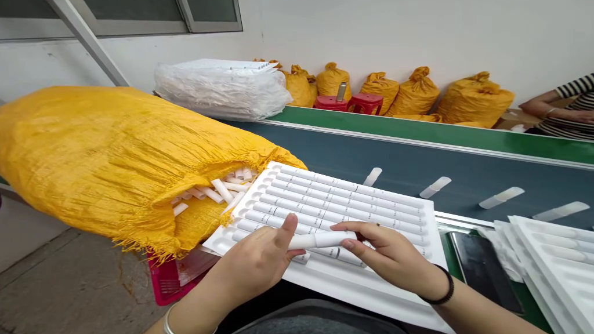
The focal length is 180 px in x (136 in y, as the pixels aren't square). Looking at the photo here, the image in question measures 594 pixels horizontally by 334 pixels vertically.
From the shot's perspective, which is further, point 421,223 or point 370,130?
point 370,130

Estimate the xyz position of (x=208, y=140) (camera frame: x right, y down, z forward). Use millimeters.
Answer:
(-271, -107, 559)

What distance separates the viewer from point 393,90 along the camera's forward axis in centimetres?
203.2

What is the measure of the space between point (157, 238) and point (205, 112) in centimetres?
70.0

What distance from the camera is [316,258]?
0.331 meters

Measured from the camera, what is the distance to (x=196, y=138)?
1.806ft

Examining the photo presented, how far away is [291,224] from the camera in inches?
7.60

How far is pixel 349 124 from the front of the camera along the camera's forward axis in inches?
35.31

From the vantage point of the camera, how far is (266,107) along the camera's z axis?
0.823 m

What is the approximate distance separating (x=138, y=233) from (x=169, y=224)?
0.169ft

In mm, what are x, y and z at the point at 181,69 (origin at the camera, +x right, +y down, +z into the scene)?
(-448, -503, 710)

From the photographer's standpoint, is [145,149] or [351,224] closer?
[351,224]

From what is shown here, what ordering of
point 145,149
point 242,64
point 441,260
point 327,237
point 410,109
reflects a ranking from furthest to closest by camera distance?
point 410,109 > point 242,64 > point 145,149 > point 441,260 > point 327,237

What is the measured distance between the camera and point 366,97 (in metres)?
1.916

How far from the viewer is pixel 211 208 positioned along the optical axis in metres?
0.453

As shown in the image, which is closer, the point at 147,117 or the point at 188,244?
the point at 188,244

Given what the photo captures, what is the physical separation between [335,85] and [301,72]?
1.871 ft

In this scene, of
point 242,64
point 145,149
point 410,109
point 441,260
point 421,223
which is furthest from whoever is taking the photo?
point 410,109

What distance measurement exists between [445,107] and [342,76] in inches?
51.09

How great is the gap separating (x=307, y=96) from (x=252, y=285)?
2132 millimetres

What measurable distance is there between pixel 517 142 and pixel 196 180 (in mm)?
2013

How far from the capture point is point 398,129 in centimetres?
85.0

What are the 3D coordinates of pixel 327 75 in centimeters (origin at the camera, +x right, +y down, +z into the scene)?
(32.2, -129.5, 197.3)
